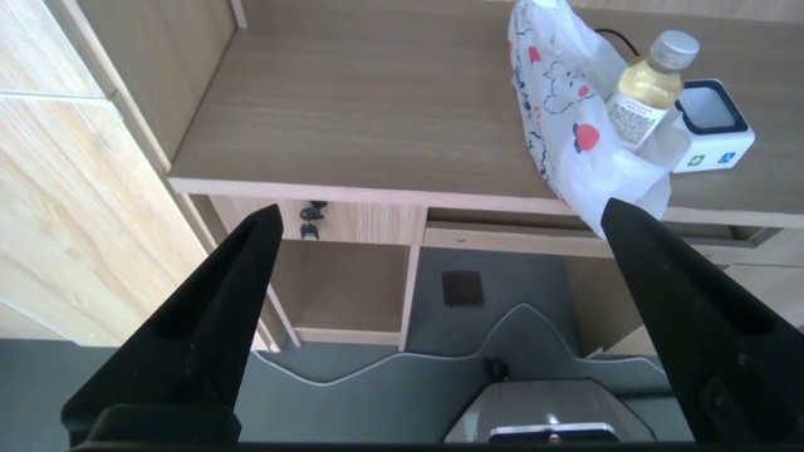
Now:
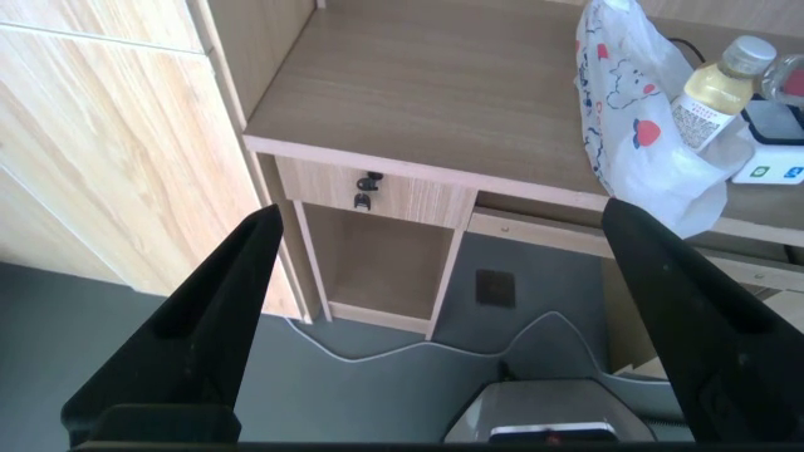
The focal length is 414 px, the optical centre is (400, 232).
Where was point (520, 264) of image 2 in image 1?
[484, 261]
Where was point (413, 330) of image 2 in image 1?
[385, 343]
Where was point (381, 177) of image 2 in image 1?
[325, 205]
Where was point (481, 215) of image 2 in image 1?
[435, 229]
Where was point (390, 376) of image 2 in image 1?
[367, 393]
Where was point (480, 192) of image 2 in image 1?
[430, 209]
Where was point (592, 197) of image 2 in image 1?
[542, 202]
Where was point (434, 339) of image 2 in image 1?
[407, 349]
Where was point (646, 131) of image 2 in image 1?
[586, 135]
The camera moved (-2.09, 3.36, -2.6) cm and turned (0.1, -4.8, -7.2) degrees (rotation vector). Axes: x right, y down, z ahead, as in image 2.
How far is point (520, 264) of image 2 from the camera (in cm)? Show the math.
Same point in image 1: (484, 261)
Lens distortion: small
With the camera's turn undone = (484, 261) rotated by (-0.1, 4.8, 7.2) degrees = (516, 275)
Parallax in y = 275 − 264 = 11 px
Pixels from centre = 275 − 232 = 43 px
Depth = (focal length × move down − pixels from centre × move ahead) / parallax = (414 × 3.36 − 43 × (-2.6)) / 11 = (1391.04 − (-111.8)) / 11 = 1502.84 / 11 = 136.6 cm
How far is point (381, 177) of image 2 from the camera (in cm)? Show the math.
Same point in image 1: (325, 205)
Lens distortion: small
With the camera's turn undone = (325, 205) rotated by (-0.1, 4.8, 7.2) degrees = (364, 199)
Parallax in y = 199 − 177 = 22 px
Pixels from centre = 199 − 232 = -33 px
Depth = (focal length × move down − pixels from centre × move ahead) / parallax = (414 × 3.36 − (-33) × (-2.6)) / 22 = (1391.04 − 85.8) / 22 = 1305.24 / 22 = 59.3 cm
